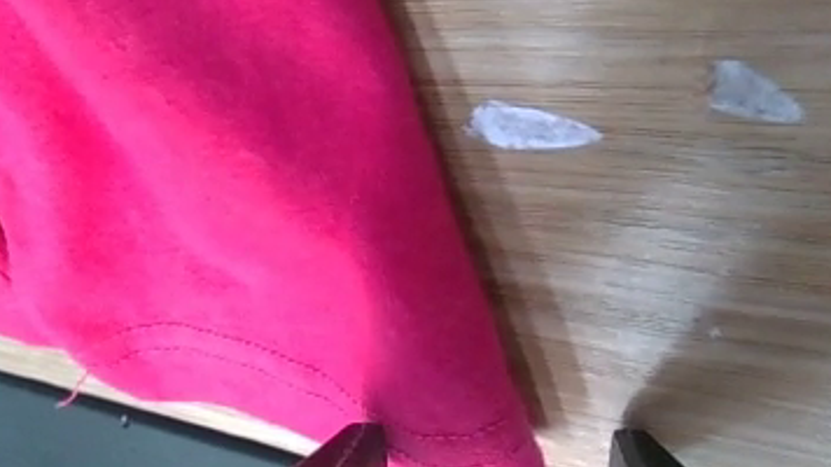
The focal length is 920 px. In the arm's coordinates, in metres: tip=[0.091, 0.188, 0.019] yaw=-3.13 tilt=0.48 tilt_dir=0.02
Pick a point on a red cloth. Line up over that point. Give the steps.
Red cloth: at (208, 162)
Going straight down, the gripper lands at: (492, 440)
Offset right in the image ≈ -0.036 m
Offset up in the image ≈ 0.049 m
Image right, in the arm's axes = (cos(yaw), sin(yaw)) = (cos(-3.13), sin(-3.13)) = (-1.000, -0.012)
Image up, in the arm's axes = (-sin(yaw), cos(yaw)) = (0.012, -1.000)
Move = offset right · image right + offset up · image up = -0.036 · (-1.000, -0.012) + 0.049 · (0.012, -1.000) = (0.037, -0.049) m
Target = tip + move = (0.091, 0.188) + (0.037, -0.049) = (0.128, 0.139) m
Distance to move = √(0.037² + (-0.049)²) = 0.061 m
Lined up already (within 0.02 m)? 0.061 ≥ 0.02, so no
